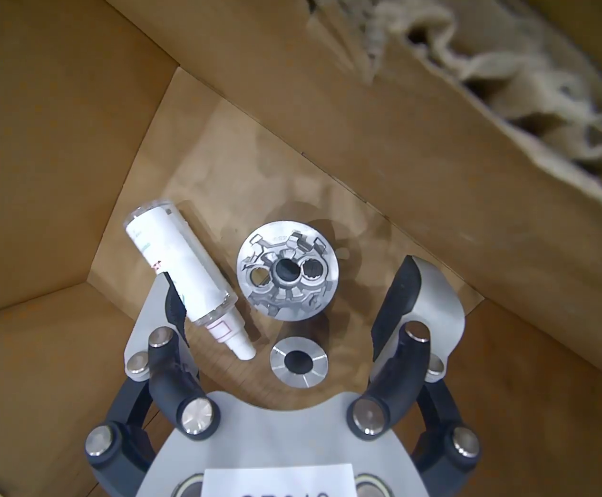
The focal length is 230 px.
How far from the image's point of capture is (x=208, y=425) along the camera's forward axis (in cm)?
5.3

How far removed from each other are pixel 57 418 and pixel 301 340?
161 mm

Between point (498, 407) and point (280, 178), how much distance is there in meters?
0.19

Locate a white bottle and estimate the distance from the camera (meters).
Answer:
(182, 269), 0.157 meters

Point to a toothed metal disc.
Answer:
(286, 276)

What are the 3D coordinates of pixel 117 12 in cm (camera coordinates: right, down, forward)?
(-9.8, -12.6, 10.5)

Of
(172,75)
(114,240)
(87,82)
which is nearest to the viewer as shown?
(87,82)

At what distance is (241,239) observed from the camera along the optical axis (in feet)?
0.61

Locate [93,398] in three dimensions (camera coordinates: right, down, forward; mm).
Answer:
(-145, 105, 150)

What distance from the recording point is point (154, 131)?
17.5 cm

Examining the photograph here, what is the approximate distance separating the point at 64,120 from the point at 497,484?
28.5 cm

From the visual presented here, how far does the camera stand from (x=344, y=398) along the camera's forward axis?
0.203ft

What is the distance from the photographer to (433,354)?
7.8 cm

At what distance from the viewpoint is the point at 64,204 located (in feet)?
0.49

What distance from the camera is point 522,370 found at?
0.371 feet

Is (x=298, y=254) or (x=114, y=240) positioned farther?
(x=114, y=240)

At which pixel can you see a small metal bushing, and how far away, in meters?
(298, 361), 0.147 meters

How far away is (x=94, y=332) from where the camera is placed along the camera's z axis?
185 mm

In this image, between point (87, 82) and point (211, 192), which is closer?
point (87, 82)

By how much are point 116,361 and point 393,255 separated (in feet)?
0.77
